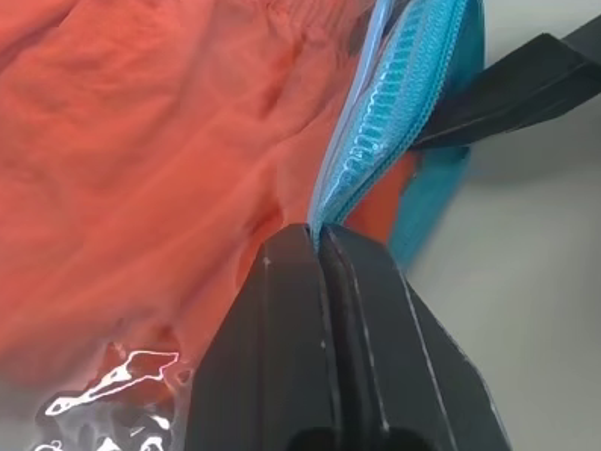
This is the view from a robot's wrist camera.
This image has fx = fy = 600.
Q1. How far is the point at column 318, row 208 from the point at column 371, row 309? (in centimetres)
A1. Approx. 2.6 centimetres.

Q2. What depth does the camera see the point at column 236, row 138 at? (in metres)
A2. Approx. 0.154 metres.

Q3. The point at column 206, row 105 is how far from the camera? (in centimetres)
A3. Approx. 16.1 centimetres.

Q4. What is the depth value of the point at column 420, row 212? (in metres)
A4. Approx. 0.171 metres.

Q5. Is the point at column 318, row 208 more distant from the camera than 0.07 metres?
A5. Yes.

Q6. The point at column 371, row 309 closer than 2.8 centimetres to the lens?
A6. No.

